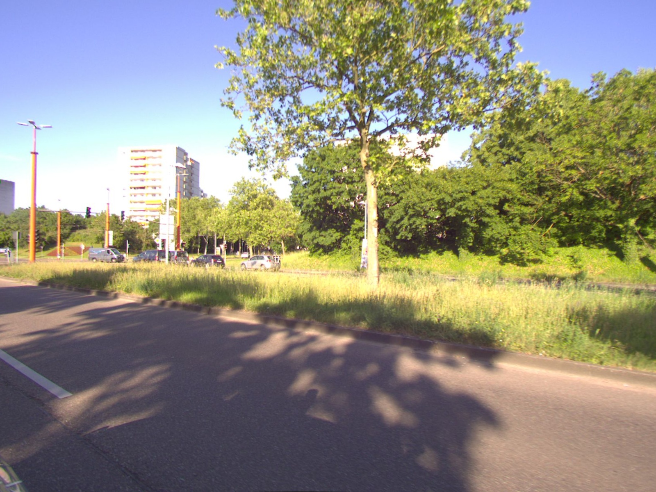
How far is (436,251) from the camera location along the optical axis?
38003 mm

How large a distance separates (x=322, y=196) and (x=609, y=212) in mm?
21693

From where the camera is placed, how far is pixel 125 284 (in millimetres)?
12144

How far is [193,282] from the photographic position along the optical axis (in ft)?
37.9

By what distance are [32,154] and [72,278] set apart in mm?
27952

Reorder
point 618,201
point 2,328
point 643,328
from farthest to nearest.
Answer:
point 618,201
point 2,328
point 643,328

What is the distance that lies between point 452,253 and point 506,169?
9.15 metres

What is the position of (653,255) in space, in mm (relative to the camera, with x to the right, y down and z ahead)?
(21313, 602, 28134)

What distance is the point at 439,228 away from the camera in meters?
39.2

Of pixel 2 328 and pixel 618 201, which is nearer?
pixel 2 328

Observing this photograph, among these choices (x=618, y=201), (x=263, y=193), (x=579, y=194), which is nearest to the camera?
(x=618, y=201)

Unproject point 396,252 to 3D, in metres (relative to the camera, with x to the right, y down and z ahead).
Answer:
(6.52, 0.61, 39.69)

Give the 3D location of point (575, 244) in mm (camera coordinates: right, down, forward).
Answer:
(18518, -141, 31842)

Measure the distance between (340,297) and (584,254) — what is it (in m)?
26.9

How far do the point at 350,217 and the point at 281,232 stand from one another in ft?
63.4

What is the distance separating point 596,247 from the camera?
3074 cm

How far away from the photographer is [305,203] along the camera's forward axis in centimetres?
3909

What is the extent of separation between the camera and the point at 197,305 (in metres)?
9.28

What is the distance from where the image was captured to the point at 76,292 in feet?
44.3

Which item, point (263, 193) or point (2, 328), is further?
point (263, 193)

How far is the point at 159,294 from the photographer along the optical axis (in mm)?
10779

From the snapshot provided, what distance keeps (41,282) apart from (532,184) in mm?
32995

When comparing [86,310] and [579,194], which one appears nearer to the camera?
[86,310]
